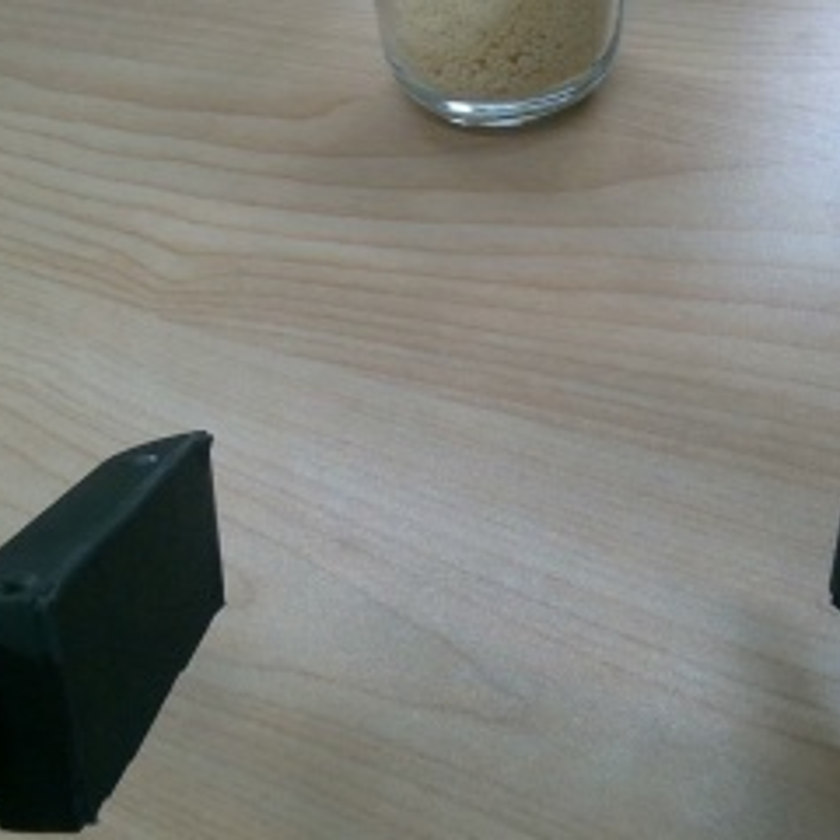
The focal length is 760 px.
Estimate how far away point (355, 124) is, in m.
0.198
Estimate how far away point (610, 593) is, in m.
0.121
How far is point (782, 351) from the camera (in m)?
0.144
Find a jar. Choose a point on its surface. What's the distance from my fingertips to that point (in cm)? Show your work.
Where the fingertips would meet: pixel (524, 464), depth ≈ 11.2 cm
Jar: pixel (498, 61), depth ≈ 17.0 cm
Forward = object depth − fingertip depth = 17.0 − 11.2 = 5.8 cm
Right of the fingertips ≈ -0.1 cm
Down from the fingertips ≈ -8.7 cm
Total distance = √(forward² + right² + down²) = √(5.8² + (-0.1)² + (-8.7)²) = 10.5 cm
